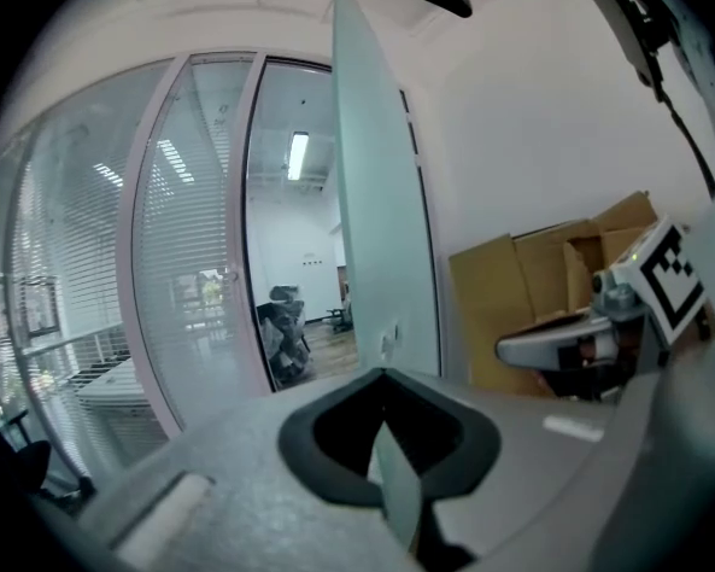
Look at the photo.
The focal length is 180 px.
> Depth estimate for point column 235, row 291, please. In cm, please. No need to be exact. Format: JSON
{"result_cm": 54}
> Depth estimate for point column 258, row 392, please. In cm, please. No need to be exact. Format: JSON
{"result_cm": 56}
> Depth estimate for point column 330, row 179, please. In cm, please. No need to be exact. Format: JSON
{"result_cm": 351}
